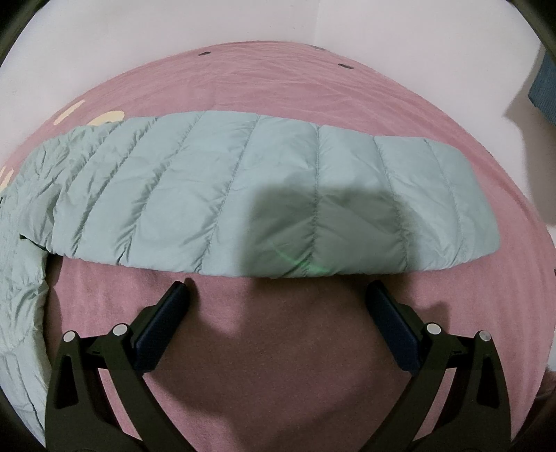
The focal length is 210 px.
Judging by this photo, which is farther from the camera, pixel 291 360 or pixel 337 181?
pixel 337 181

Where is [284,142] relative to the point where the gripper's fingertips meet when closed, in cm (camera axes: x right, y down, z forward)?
(0.3, -9.7, 1.2)

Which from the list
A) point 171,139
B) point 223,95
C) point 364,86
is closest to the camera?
point 171,139

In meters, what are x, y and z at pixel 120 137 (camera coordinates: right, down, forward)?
(-0.148, -0.088, 0.150)

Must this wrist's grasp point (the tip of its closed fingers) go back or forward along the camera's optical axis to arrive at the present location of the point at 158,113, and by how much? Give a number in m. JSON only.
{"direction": "forward", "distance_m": 0.082}

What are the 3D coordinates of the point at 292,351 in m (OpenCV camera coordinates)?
(0.006, 0.057, 0.092)

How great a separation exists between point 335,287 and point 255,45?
2.222 feet

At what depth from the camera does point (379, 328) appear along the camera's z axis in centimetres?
9.3

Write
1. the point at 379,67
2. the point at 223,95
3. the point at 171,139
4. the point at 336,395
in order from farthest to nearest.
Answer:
the point at 379,67 > the point at 223,95 > the point at 171,139 > the point at 336,395

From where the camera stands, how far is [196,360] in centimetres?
8.6

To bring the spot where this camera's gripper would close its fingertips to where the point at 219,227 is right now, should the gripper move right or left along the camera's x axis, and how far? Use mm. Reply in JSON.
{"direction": "left", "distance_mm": 30}

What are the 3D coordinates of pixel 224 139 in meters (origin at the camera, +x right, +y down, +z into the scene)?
(-0.039, -0.066, 0.143)

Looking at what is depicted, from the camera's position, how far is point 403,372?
8.4 centimetres

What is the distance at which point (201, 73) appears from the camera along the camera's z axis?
299mm

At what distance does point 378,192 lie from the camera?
11.9 centimetres

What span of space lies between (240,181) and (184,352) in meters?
0.10

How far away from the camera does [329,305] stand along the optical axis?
0.347ft

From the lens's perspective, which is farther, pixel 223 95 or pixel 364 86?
pixel 364 86

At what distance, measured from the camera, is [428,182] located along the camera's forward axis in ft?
0.42

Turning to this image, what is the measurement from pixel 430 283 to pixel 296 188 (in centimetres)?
10.5

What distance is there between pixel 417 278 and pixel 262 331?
99 millimetres

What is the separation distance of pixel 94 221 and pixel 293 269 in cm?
12.5

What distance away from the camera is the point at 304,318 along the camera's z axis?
101mm

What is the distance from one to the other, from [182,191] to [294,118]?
0.485ft

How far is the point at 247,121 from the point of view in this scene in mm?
158

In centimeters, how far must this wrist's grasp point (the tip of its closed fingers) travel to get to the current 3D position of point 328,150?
9.8

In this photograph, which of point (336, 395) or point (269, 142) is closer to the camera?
point (336, 395)
